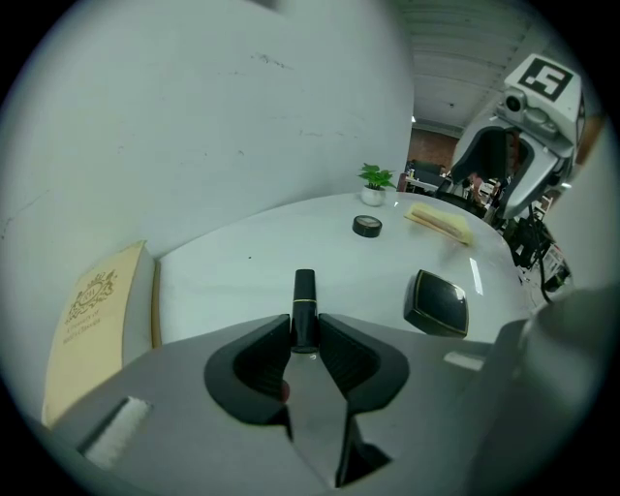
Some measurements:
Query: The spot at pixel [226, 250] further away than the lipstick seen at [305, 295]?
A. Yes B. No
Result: A. Yes
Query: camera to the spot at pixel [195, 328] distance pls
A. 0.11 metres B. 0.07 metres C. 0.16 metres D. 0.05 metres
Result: A. 0.11 metres
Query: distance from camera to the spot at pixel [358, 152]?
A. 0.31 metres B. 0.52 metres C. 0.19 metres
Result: B. 0.52 metres
